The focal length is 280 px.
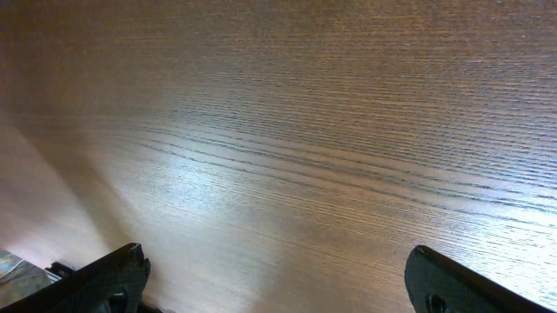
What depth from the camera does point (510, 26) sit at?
0.443ft

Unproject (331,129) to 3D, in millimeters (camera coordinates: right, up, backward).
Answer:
(38, 18, -197)

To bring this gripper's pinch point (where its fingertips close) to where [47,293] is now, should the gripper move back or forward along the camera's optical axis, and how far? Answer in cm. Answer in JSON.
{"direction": "back", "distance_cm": 3.4}

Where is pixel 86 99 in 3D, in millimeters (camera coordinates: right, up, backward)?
(-206, 61, -304)

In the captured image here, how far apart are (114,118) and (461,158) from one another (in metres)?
0.313

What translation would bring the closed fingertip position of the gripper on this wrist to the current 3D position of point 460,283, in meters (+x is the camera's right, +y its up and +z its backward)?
(0.046, 0.003, 0.026)

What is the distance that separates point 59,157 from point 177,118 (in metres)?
0.250

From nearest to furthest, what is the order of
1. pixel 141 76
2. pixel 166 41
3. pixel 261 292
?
pixel 166 41, pixel 141 76, pixel 261 292

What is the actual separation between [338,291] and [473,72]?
0.692 ft

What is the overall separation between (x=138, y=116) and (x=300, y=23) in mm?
189

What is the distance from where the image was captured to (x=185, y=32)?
21.5 cm

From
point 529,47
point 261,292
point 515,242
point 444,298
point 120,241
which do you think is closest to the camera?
point 444,298

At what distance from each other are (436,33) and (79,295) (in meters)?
0.183

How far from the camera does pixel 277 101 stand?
0.206 meters

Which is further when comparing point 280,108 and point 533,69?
point 280,108

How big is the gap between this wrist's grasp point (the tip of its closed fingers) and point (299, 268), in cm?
19.3

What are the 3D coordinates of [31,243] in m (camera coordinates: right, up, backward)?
(-0.532, -0.192, -0.609)

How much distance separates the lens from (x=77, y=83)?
0.299 m

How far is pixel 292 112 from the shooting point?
8.05 inches

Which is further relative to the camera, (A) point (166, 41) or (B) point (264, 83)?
(A) point (166, 41)

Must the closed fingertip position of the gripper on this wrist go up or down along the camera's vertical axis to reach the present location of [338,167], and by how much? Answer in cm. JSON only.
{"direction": "up", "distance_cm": 2.6}

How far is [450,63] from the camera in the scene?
0.496ft

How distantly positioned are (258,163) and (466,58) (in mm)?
157

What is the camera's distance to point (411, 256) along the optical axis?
3.71 inches

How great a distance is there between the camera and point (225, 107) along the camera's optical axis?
0.749 ft

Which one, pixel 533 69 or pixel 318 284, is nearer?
pixel 533 69

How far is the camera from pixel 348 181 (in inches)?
8.22
